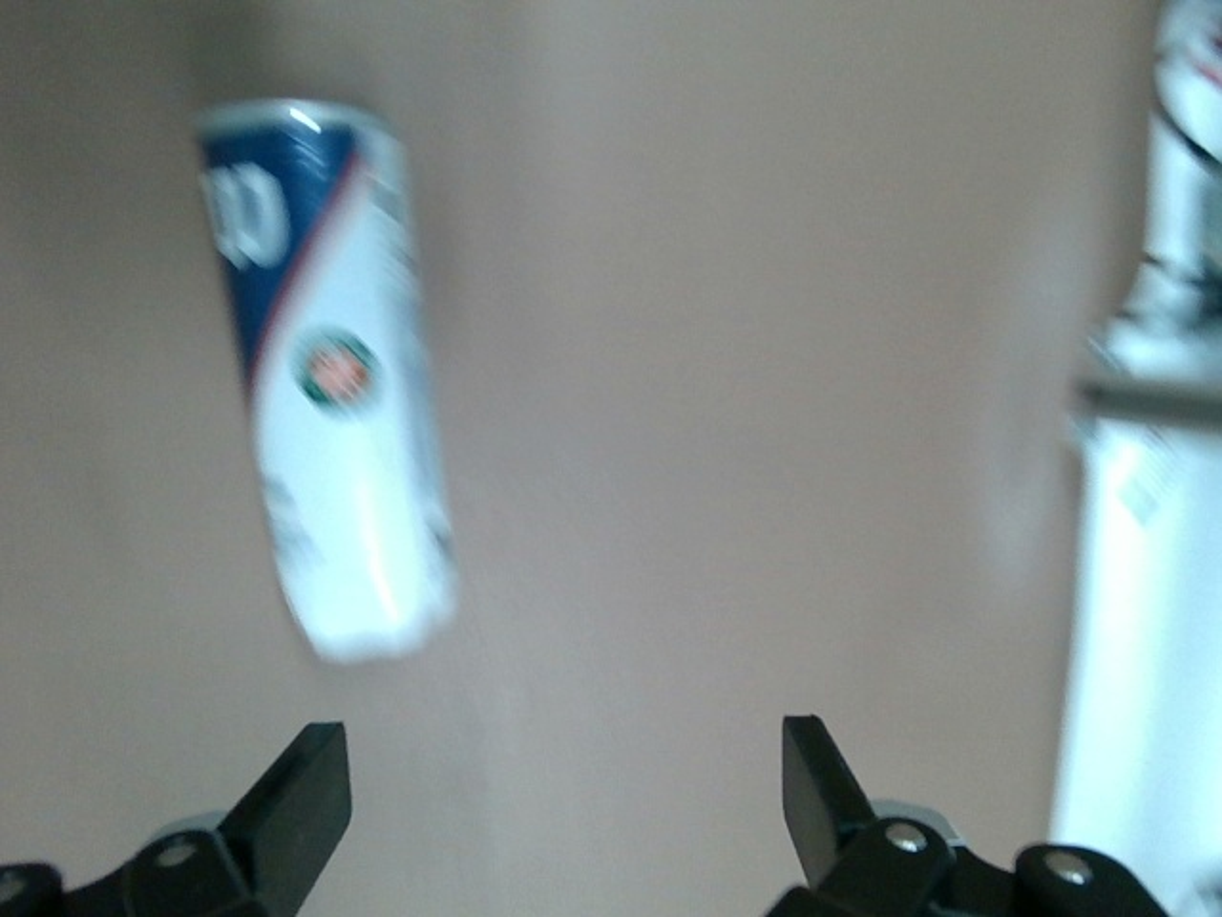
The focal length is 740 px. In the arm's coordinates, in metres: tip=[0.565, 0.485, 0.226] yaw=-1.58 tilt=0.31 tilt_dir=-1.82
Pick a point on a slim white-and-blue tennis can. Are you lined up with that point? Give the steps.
Slim white-and-blue tennis can: at (302, 176)
Spot straight below the gripper: (455, 501)
Offset right in the image ≈ -0.055 m
Offset up in the image ≈ 0.140 m
Image right, in the arm's axes = (cos(yaw), sin(yaw)) = (cos(-1.58), sin(-1.58)) = (-0.009, -1.000)
Image up, in the arm's axes = (-sin(yaw), cos(yaw)) = (1.000, -0.009)
Move = offset right × image right + offset up × image up = -0.055 × (-0.009, -1.000) + 0.140 × (1.000, -0.009) = (0.140, 0.054) m
New position = tip + move = (0.565, 0.485) + (0.140, 0.054) = (0.705, 0.539) m
Distance to move = √(0.140² + 0.054²) = 0.150 m
Lined up (within 0.02 m)? 0.150 ≥ 0.02, so no
